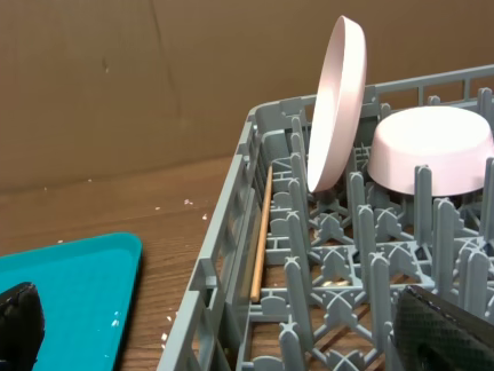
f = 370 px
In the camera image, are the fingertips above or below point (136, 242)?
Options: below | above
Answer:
below
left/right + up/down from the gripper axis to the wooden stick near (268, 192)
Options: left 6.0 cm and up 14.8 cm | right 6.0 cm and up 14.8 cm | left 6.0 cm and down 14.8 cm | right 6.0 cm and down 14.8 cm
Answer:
right 6.0 cm and down 14.8 cm
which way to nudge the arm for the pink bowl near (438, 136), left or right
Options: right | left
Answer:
right
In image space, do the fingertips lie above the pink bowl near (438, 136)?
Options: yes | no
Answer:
no
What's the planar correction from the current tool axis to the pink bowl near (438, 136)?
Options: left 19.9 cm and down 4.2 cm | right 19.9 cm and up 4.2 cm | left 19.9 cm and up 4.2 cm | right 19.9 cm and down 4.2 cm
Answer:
right 19.9 cm and down 4.2 cm
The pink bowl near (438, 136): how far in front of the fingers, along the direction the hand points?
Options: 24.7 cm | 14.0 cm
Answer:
24.7 cm
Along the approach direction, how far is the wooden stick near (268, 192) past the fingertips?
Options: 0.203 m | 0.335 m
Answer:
0.335 m
